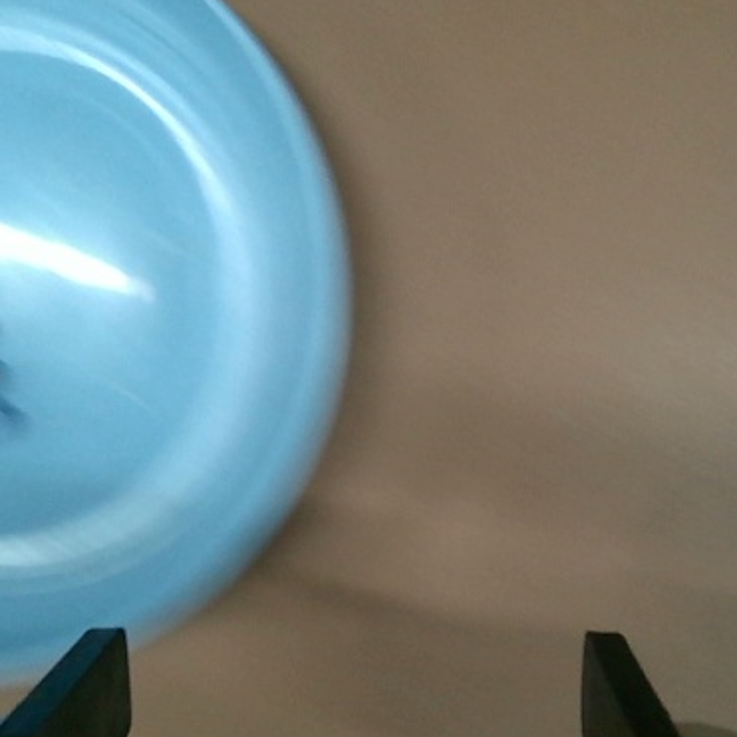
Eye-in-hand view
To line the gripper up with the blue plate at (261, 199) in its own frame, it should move 2.7 cm to the left and 10.7 cm up.
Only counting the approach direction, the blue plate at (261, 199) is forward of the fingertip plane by 4.8 cm.
